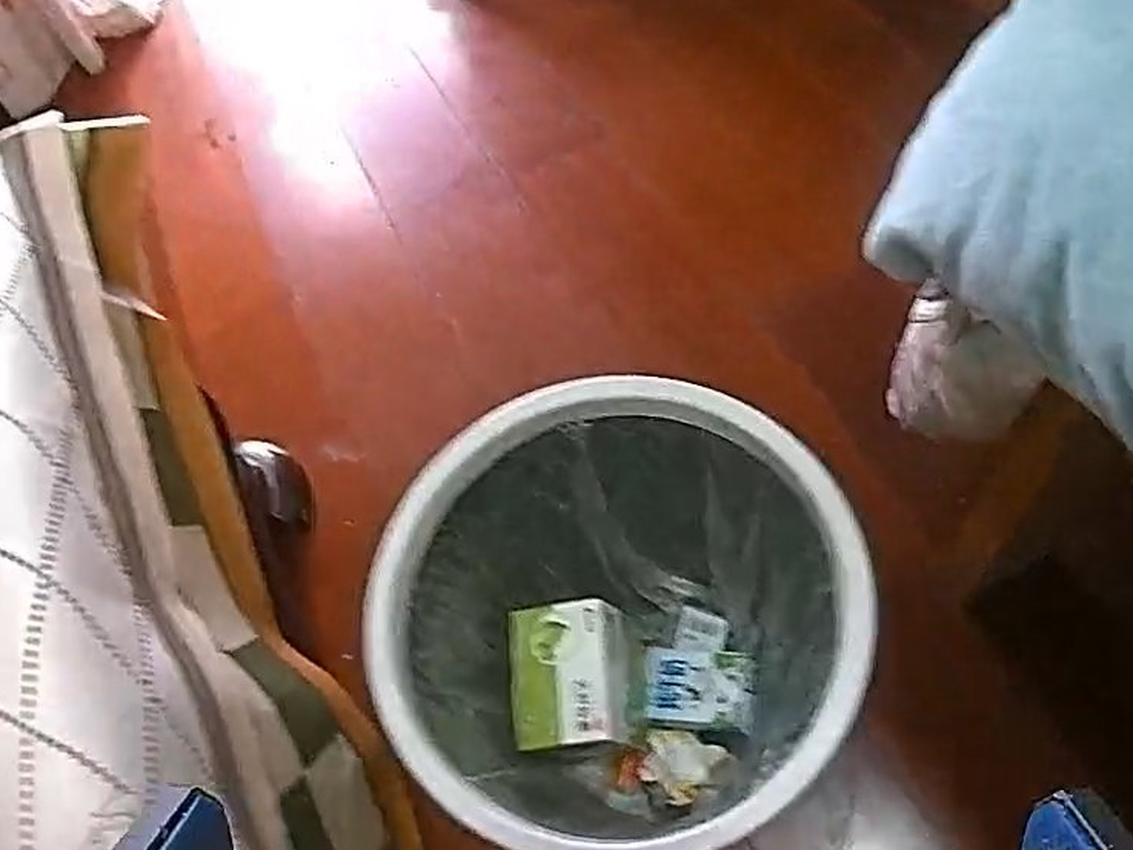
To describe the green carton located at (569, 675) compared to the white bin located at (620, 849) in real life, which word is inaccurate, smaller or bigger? bigger
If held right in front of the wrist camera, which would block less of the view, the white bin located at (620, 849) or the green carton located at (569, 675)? the green carton
